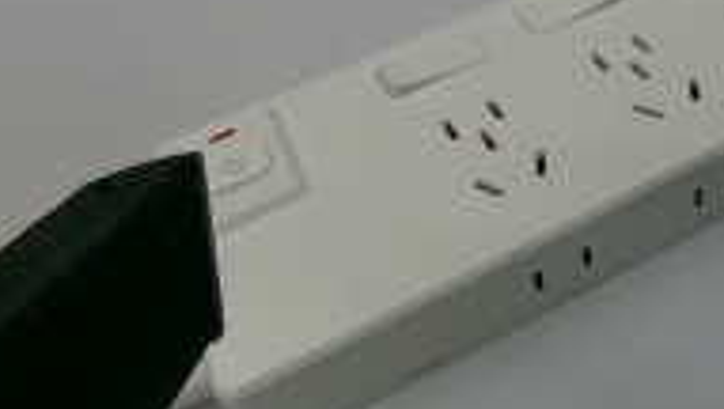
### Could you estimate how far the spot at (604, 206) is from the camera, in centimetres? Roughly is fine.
Roughly 18 cm from the viewpoint.

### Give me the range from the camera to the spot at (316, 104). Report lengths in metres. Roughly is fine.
About 0.23 m.

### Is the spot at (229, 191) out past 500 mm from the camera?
No.

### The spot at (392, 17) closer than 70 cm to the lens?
Yes.

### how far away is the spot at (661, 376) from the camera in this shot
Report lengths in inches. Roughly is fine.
That's 7 in.

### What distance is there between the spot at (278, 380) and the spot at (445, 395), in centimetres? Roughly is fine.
4 cm

